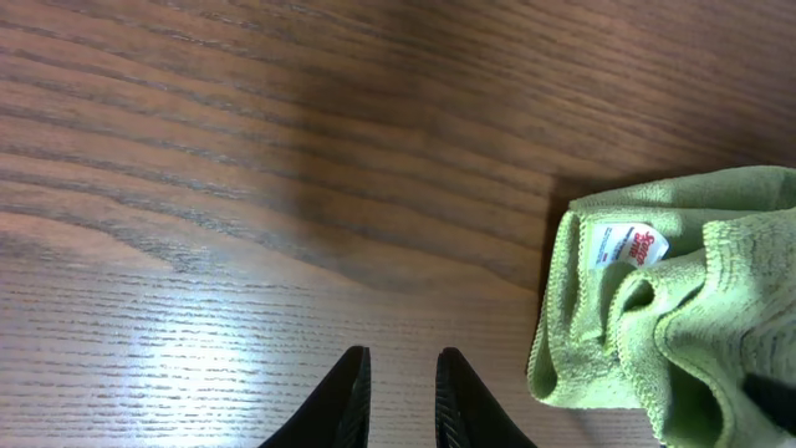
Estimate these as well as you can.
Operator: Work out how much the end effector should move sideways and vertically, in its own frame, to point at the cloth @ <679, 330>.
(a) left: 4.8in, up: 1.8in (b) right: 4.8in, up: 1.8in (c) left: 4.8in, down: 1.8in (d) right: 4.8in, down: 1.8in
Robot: d
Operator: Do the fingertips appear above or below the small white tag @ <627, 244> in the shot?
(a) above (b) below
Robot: b
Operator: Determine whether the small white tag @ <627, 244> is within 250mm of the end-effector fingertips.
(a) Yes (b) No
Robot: a
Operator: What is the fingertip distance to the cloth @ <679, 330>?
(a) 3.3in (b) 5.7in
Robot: b
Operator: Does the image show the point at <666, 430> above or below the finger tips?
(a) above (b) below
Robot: b
